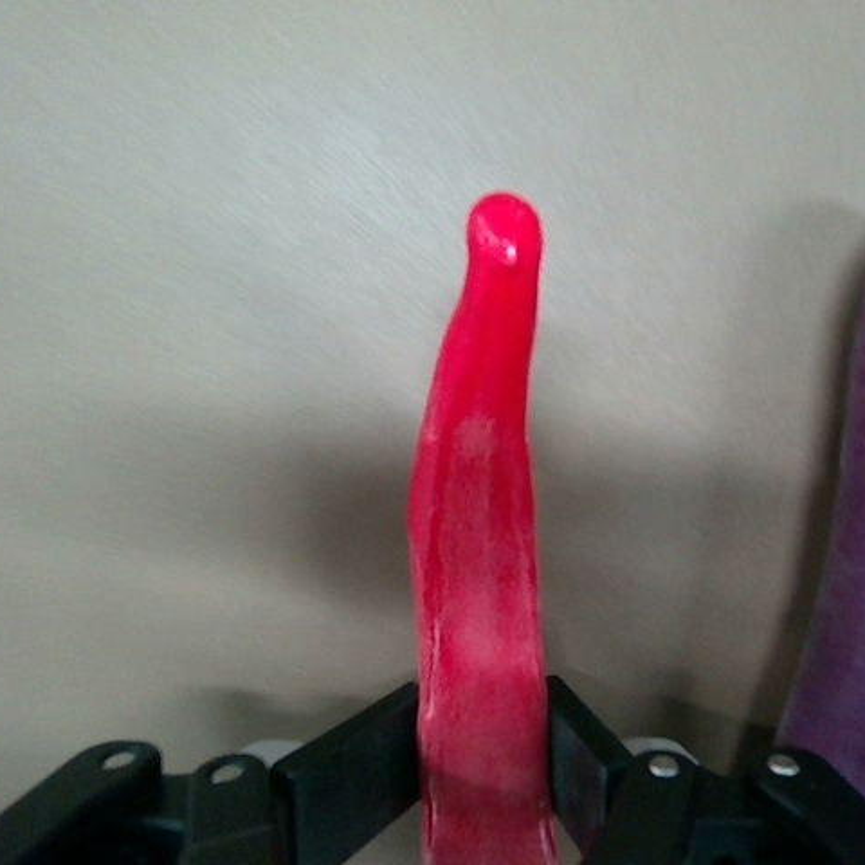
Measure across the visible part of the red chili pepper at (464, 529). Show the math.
Physical size ≈ 2.2 cm
Opposite edges: (408, 531), (536, 528)
Size in the image = √((536 − 408)² + (531 − 528)²) = 128 px
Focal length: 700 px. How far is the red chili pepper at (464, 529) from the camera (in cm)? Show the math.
Distance from the camera = focal length × physical size / size in the image = 700 × 2.2 / 128 = 12.0 cm
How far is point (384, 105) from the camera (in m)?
0.131
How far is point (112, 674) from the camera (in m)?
0.144
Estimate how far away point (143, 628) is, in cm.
14.3
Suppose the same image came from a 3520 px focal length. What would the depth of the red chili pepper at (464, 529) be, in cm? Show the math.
Distance from the camera = focal length × physical size / size in the image = 3520 × 2.2 / 128 = 60.5 cm
